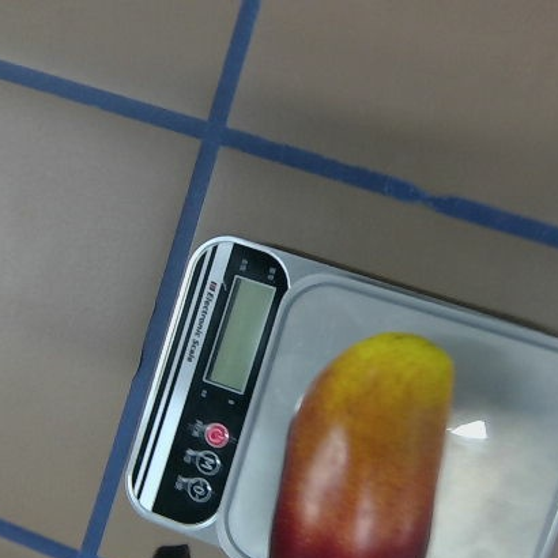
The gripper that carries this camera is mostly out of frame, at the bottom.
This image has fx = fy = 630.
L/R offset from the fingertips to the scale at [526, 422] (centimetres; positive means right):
+8.3
